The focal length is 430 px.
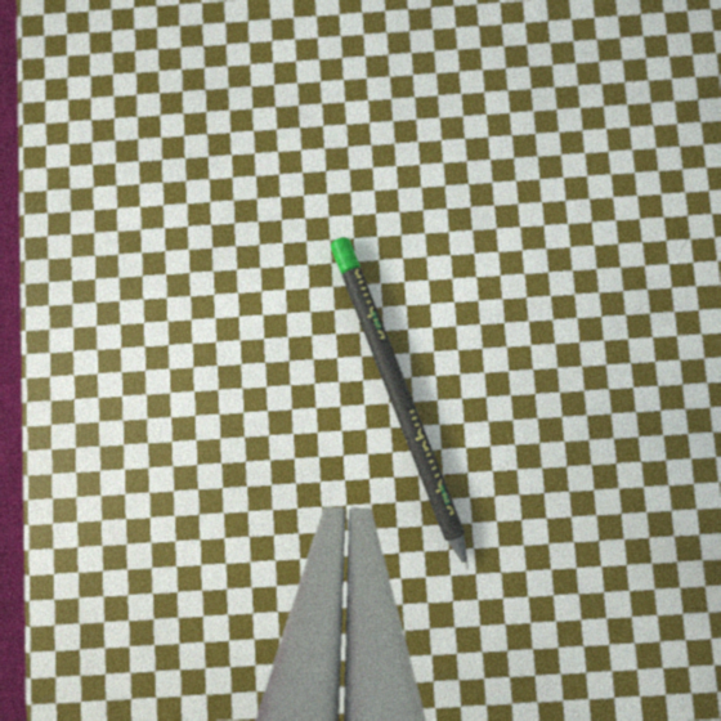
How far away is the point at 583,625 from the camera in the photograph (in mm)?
177

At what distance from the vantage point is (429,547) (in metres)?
0.18

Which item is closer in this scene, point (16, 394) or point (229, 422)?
point (229, 422)

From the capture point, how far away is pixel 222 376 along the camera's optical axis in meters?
0.19

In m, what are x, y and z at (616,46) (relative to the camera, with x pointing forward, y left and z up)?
(0.193, -0.114, 0.140)

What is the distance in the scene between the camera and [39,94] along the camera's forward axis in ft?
0.64

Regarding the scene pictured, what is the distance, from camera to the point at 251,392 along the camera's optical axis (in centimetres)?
18.5

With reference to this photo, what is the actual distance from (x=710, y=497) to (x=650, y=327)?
0.244 ft

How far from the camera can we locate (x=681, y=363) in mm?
184

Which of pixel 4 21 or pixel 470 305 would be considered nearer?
pixel 470 305

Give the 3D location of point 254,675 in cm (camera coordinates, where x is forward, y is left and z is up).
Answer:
(17.8, 4.4, -13.0)

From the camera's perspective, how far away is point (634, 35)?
193 millimetres

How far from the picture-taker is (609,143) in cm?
19.0

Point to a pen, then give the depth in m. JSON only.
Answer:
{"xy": [401, 397], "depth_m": 0.176}

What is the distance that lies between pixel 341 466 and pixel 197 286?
0.10 metres

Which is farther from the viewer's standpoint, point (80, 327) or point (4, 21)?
point (4, 21)

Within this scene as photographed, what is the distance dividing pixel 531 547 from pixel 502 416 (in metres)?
0.06
